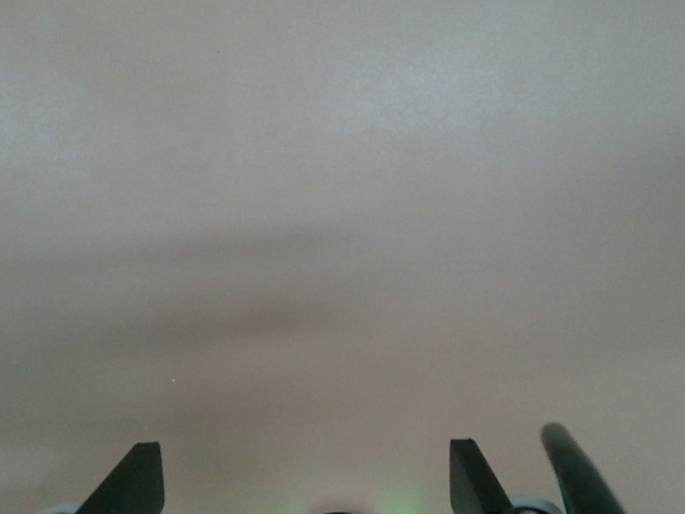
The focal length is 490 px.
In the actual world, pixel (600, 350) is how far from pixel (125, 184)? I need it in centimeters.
68.5cm
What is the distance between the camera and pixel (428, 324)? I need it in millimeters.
671mm
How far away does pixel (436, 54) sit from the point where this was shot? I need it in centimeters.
59.9cm
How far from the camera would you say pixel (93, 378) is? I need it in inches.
27.4in
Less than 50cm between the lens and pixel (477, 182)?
No
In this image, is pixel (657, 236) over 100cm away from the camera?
No
